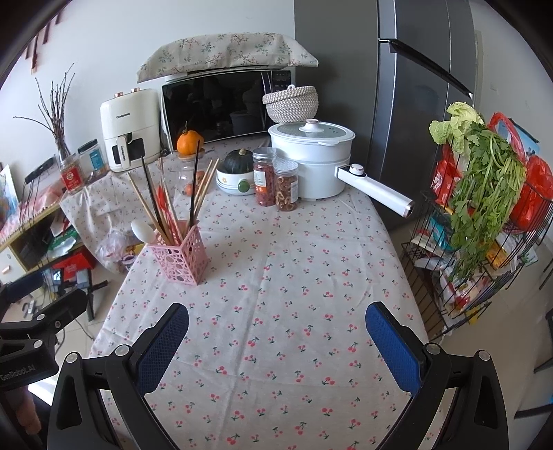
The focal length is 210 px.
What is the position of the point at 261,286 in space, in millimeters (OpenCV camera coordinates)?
(-31, 75, 373)

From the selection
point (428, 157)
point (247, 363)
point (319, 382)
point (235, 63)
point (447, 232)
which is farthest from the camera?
point (428, 157)

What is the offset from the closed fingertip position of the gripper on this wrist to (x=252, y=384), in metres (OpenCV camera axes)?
(-0.036, 0.154, 0.114)

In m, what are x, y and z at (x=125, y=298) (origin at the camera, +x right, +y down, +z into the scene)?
(-0.310, 0.111, 0.343)

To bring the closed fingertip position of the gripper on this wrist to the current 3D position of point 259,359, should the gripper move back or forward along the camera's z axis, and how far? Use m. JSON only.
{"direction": "forward", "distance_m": 0.144}

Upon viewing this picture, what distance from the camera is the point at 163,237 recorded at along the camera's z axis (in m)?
0.34

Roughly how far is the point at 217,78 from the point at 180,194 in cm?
40.0

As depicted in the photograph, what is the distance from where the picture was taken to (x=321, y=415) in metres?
0.20

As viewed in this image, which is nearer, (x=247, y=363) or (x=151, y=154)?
(x=247, y=363)

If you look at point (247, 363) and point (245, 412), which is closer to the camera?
point (245, 412)

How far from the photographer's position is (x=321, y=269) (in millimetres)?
399

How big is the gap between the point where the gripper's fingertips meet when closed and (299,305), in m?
0.23

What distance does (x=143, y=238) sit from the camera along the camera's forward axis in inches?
12.11

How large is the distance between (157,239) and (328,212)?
0.40 metres

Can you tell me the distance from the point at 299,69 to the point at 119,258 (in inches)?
44.13

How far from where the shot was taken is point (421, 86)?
1.483ft

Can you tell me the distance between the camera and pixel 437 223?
0.41 metres

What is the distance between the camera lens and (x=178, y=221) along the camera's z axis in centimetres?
36.2

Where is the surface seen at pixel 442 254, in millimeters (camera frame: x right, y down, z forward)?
(391, 26, 396)

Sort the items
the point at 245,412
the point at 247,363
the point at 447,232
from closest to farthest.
the point at 245,412, the point at 247,363, the point at 447,232

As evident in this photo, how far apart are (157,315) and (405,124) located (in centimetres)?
85.5

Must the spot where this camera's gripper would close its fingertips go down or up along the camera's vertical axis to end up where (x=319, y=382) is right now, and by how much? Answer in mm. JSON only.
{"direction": "down", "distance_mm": 150}

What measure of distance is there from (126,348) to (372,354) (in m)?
0.31

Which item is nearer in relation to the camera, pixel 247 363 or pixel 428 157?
pixel 247 363

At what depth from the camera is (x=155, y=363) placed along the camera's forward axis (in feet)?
0.22

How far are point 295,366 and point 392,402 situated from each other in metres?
0.15

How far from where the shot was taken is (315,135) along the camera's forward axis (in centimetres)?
47.2
